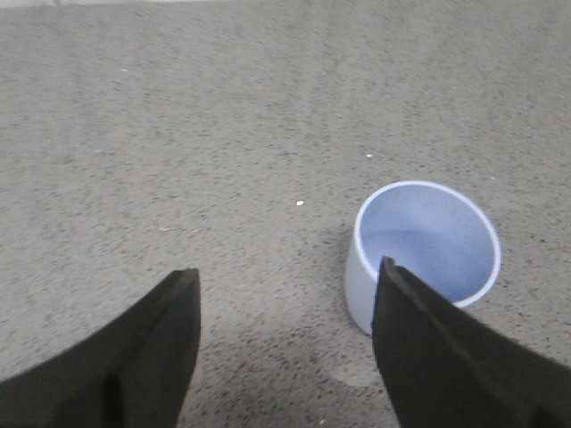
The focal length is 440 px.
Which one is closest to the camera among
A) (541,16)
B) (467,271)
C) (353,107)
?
(467,271)

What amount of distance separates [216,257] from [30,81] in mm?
277

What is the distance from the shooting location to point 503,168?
40.5 centimetres

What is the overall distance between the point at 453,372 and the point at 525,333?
28.9 cm

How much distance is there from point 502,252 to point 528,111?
0.573 feet

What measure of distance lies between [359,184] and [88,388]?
0.340 m

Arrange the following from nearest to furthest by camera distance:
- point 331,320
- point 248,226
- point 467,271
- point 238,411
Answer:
1. point 467,271
2. point 238,411
3. point 331,320
4. point 248,226

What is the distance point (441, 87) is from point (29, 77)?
16.62 inches

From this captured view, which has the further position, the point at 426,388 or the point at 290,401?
the point at 290,401

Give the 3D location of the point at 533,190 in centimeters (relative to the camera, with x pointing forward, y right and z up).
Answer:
(39.1, 21.9, 0.3)

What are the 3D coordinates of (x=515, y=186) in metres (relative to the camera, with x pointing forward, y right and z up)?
(0.393, 0.204, 0.007)

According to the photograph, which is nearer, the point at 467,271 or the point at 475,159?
the point at 467,271

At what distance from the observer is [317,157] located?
404 millimetres

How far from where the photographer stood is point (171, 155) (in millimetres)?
398

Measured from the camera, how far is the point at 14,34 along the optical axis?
1.581 feet

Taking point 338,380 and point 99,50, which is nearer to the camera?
point 338,380

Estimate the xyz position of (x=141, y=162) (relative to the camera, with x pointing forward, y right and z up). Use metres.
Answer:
(0.392, -0.130, 0.028)

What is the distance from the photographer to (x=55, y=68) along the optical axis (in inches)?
17.91

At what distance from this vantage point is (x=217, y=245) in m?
0.350

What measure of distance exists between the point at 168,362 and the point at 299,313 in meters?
0.239

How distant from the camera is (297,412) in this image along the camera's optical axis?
0.938 ft

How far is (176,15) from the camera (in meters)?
0.512

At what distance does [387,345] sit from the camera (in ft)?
0.353
